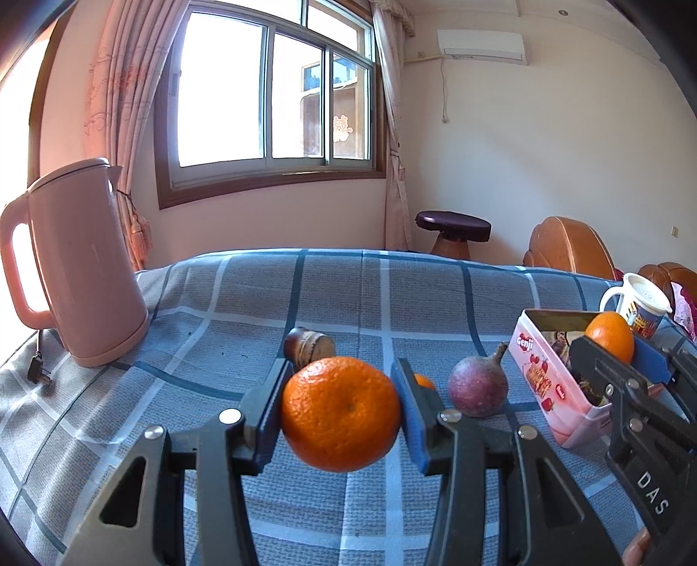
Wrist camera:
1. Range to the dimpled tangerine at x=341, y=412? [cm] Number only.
8.5
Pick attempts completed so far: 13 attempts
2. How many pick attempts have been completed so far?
13 attempts
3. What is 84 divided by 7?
12
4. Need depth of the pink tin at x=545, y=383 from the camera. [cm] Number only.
17.7
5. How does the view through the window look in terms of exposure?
Bright and mostly overexposed
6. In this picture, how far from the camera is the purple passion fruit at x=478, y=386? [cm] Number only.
16.6
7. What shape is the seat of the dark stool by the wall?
Round and flat
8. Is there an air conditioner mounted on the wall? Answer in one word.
Yes
